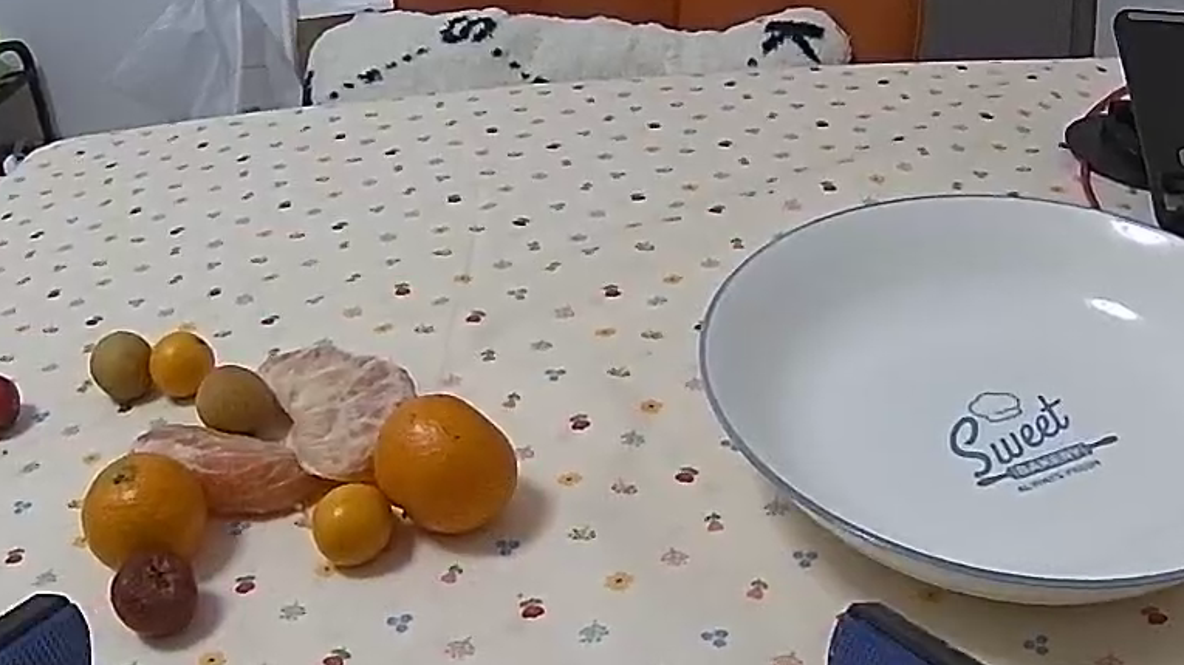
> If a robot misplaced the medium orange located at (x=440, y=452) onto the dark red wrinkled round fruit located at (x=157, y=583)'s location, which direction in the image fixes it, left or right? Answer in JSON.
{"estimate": "right"}
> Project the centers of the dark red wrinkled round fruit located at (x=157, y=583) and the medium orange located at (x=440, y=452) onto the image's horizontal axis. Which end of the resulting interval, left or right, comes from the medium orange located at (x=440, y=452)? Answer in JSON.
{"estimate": "right"}
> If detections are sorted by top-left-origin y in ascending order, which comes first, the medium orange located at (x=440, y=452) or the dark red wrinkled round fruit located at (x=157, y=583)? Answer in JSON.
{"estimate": "the medium orange"}
